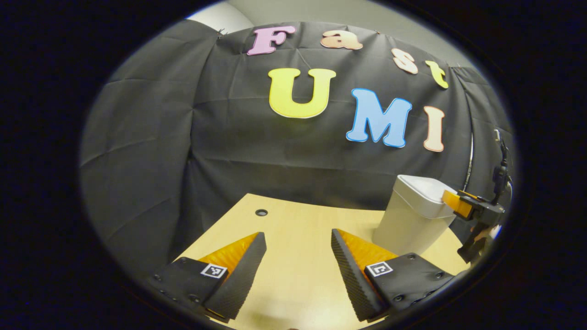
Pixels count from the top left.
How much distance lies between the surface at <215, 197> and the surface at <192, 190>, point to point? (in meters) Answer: 0.193
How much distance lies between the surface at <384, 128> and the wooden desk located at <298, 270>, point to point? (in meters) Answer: 0.726
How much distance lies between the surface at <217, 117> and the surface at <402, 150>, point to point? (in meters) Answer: 0.983
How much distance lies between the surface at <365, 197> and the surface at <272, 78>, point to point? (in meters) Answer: 0.828
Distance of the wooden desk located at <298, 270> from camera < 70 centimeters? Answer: yes
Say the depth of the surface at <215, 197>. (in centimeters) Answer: 81.4
